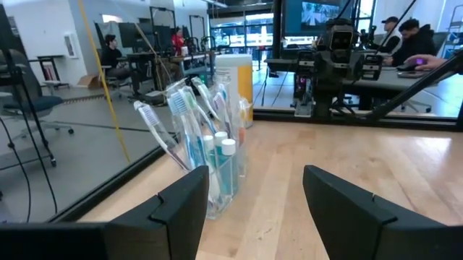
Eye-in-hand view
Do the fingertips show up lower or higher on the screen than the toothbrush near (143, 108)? Lower
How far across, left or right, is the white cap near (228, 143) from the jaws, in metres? 0.018 left
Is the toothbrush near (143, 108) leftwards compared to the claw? Yes
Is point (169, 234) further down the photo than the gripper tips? Yes
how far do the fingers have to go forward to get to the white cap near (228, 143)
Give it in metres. 0.244
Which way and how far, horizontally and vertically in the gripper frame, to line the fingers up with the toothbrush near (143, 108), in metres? 0.132 left, then 0.022 down
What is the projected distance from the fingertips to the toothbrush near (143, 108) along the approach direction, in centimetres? 21.1
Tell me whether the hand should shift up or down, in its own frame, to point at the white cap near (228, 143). down
